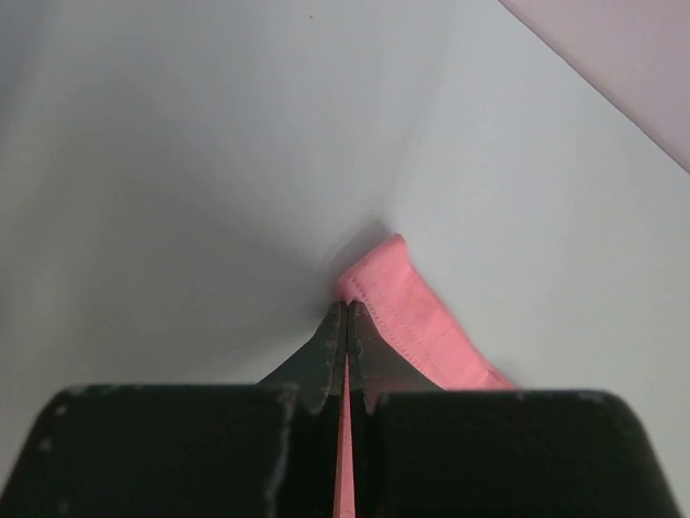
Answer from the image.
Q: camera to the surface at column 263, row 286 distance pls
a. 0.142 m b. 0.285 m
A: a.
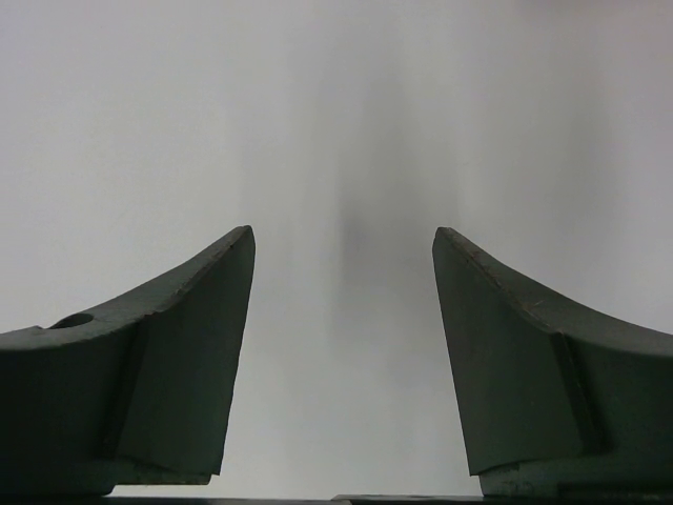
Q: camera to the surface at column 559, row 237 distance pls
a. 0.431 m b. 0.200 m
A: b.
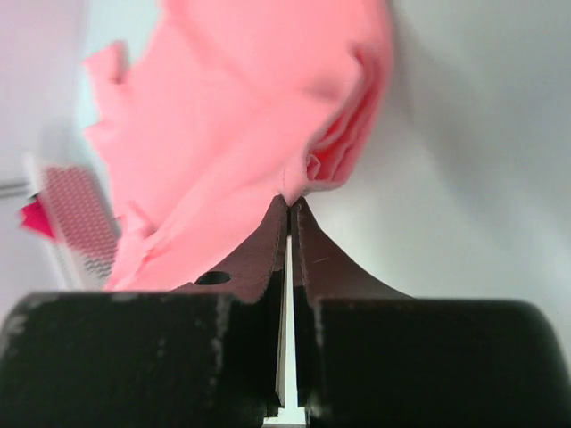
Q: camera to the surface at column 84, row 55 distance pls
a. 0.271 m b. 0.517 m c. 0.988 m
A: b.
